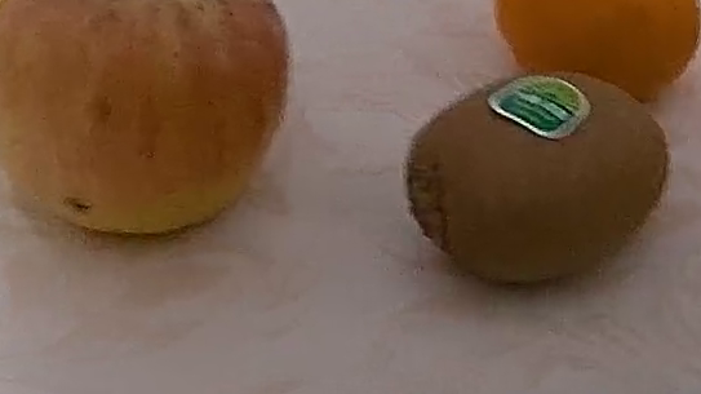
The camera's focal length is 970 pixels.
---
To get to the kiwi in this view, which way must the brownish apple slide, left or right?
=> right
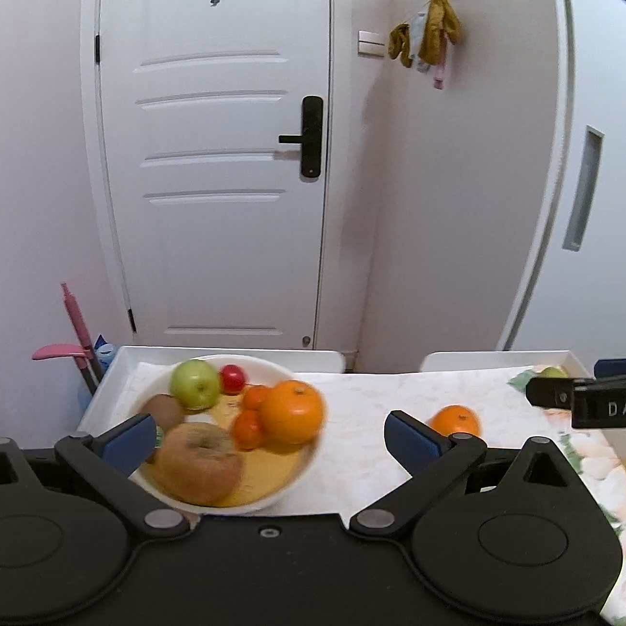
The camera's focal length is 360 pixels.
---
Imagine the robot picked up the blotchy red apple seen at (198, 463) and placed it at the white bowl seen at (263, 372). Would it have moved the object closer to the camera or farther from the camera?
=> farther
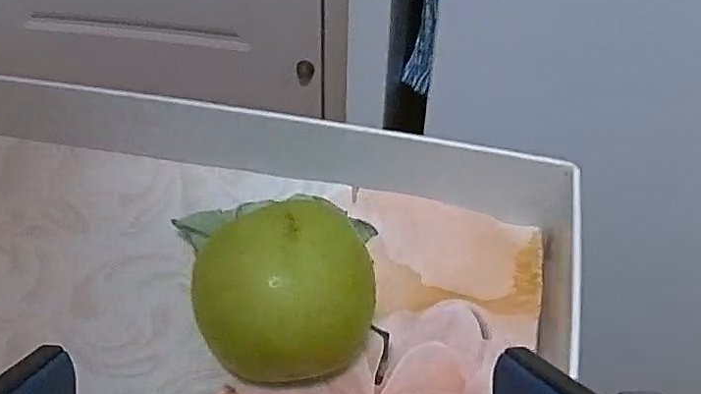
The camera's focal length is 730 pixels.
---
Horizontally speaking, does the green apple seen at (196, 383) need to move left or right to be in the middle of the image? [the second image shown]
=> right
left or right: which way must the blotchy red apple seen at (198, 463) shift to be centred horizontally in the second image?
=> right
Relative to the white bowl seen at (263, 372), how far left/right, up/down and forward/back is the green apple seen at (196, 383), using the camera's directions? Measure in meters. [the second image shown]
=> left 0.07 metres, down 0.01 metres, back 0.05 metres
